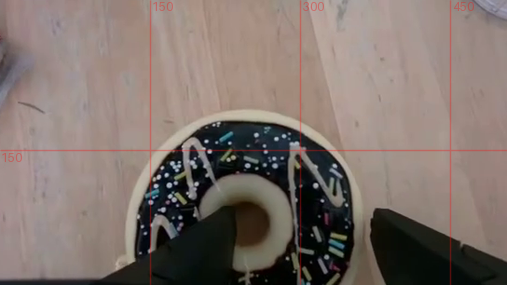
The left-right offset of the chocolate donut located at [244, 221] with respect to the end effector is 2.0cm left.
